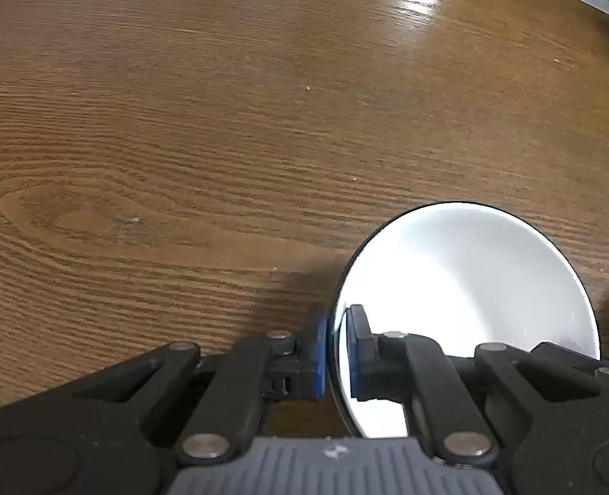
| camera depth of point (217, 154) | 0.230 m. |
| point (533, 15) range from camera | 0.343 m. |
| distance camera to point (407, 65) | 0.280 m. |
